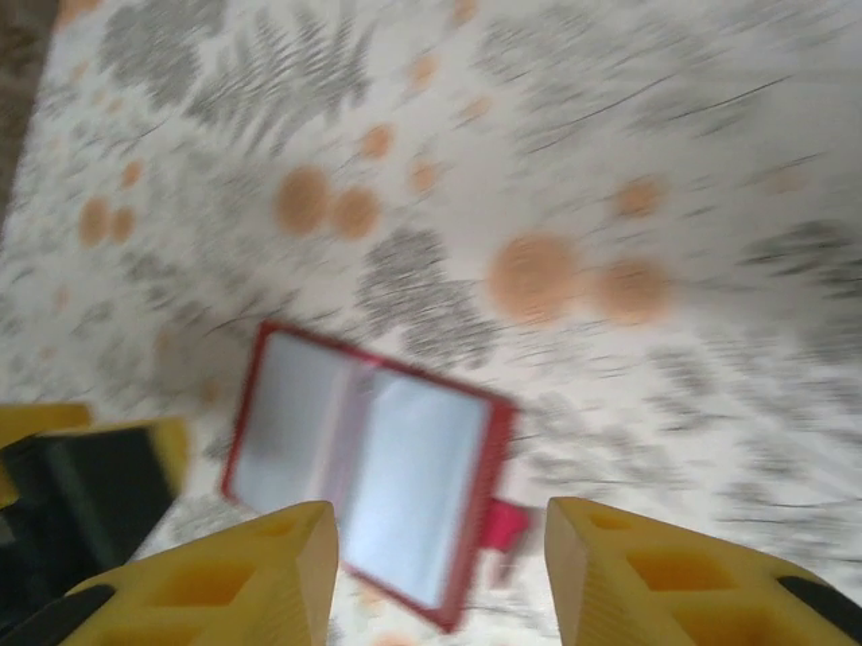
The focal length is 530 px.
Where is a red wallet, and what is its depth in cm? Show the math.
Location: (345, 424)
Opposite edges: (346, 566), (413, 367)
Span in the image = sqrt((413 - 346)**2 + (566 - 367)**2) = 210 px
True span ~ 10.4 cm
Depth = focal length * true span / span in the image = 530 * 10.4 / 210 = 26.2 cm
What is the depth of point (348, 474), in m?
0.259
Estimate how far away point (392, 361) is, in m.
0.259
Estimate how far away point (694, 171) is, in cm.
20.2
